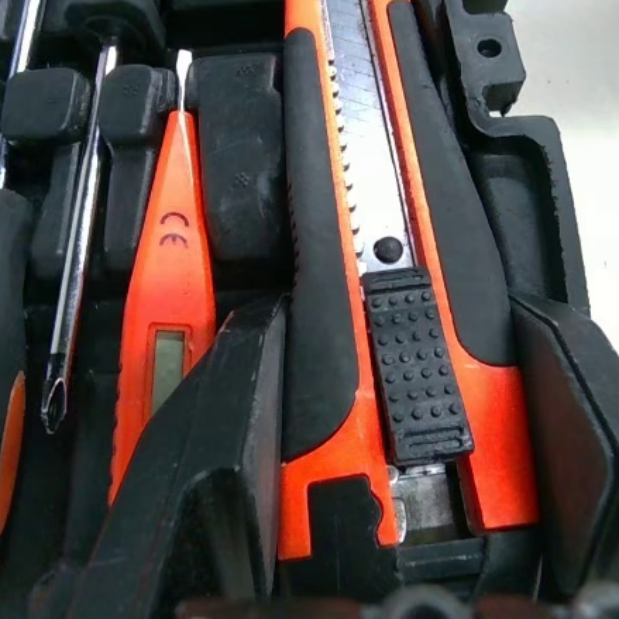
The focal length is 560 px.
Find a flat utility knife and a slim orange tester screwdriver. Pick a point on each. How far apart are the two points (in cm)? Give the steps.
Flat utility knife: at (391, 265), depth ≈ 10.4 cm
Slim orange tester screwdriver: at (167, 281), depth ≈ 10.5 cm
Difference across the image ≈ 4.2 cm
Depth difference = 10.5 − 10.4 = 0.1 cm
Straight-line distance = √(difference across the image² + depth difference²) = √(4.2² + 0.1²) = 4.2 cm
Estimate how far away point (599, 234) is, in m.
0.129
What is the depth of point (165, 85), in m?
0.124
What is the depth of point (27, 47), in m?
0.135
